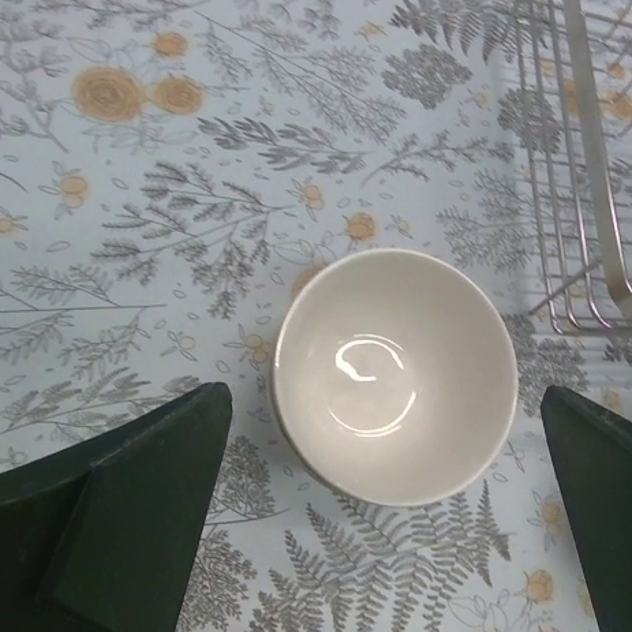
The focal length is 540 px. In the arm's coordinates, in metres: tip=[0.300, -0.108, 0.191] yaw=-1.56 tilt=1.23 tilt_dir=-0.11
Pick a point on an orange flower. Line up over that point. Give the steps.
Orange flower: pixel (108, 94)
Where the gripper would land: (293, 456)
Gap right in the image ≈ -0.130 m
Gap up in the image ≈ 0.211 m
Image right, in the arm's axes = (cos(yaw), sin(yaw)) = (cos(-1.56), sin(-1.56)) = (0.011, -1.000)
Image up, in the arm's axes = (-sin(yaw), cos(yaw)) = (1.000, 0.011)
Move = gap right * image right + gap up * image up = -0.130 * (0.011, -1.000) + 0.211 * (1.000, 0.011) = (0.210, 0.132) m
Goal = tip + move = (0.300, -0.108) + (0.210, 0.132) = (0.510, 0.024) m
Distance to move = sqrt(0.210^2 + 0.132^2) = 0.248 m
Already lined up (within 0.02 m)? 0.248 >= 0.02, so no
